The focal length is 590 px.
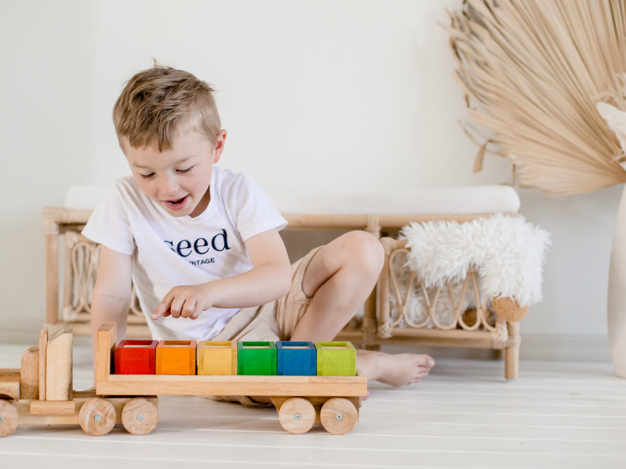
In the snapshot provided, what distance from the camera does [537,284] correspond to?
3.76ft

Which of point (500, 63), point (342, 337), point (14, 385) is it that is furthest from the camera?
point (500, 63)

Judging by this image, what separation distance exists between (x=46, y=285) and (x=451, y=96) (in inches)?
43.7

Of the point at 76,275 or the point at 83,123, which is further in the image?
the point at 83,123

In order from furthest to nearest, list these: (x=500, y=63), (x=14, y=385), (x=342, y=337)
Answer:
(x=500, y=63) > (x=342, y=337) > (x=14, y=385)

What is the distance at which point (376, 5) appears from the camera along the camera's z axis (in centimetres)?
158

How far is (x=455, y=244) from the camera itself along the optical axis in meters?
1.15

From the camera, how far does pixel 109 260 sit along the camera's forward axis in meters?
0.95

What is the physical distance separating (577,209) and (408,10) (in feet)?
2.26

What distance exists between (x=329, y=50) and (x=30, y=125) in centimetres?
87

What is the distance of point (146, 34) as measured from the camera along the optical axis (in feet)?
5.32

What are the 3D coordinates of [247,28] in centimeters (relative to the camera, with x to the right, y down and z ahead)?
(-18, -57, 161)

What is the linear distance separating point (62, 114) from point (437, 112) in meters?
1.04

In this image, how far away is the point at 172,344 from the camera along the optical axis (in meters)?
0.77

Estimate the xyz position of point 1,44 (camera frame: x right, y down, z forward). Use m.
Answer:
(-0.89, -0.54, 1.65)

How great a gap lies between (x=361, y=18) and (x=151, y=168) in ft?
3.17

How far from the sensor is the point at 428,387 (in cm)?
113

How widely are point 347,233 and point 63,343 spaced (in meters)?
0.48

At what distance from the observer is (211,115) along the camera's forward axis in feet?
2.98

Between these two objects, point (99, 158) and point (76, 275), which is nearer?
point (76, 275)

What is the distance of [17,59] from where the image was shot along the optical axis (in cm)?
164

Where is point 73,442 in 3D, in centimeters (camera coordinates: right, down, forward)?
(-29, 25, 70)

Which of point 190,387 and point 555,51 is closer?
point 190,387
